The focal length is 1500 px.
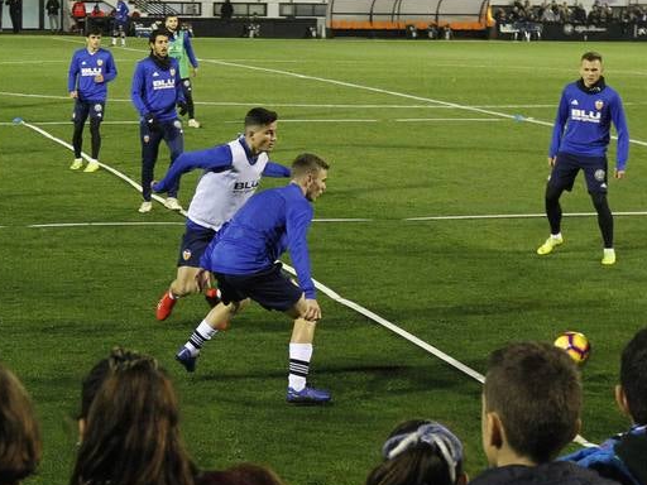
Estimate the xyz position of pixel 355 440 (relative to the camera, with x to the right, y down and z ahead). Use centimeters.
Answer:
(20, 125, 959)

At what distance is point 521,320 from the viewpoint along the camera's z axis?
43.1 ft

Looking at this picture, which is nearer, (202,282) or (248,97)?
(202,282)

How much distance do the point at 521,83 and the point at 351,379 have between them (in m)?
29.5

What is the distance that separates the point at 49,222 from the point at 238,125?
11.0m

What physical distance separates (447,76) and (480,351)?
99.8 ft

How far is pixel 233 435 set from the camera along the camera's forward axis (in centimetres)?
958

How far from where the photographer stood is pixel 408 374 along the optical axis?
11230 mm

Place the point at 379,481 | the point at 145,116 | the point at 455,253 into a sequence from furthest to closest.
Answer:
the point at 145,116, the point at 455,253, the point at 379,481

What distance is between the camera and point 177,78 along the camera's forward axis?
67.4ft

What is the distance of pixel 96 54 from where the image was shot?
2189cm

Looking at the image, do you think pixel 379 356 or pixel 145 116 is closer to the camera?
pixel 379 356

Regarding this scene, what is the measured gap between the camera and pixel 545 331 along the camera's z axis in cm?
1272

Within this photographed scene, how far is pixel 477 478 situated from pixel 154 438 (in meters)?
0.87

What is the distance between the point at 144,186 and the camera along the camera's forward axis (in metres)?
18.4

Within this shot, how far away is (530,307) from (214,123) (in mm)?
15333

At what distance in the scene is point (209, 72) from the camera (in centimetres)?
4150

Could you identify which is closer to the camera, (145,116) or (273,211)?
(273,211)

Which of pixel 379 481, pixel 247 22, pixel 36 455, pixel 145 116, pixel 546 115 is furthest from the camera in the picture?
pixel 247 22

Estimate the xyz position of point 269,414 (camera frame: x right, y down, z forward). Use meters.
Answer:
(-0.36, 1.16, 10.11)

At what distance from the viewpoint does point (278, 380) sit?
1106cm

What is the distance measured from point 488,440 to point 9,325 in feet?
27.5

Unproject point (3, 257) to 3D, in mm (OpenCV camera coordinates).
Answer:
(-3248, 151, 14998)
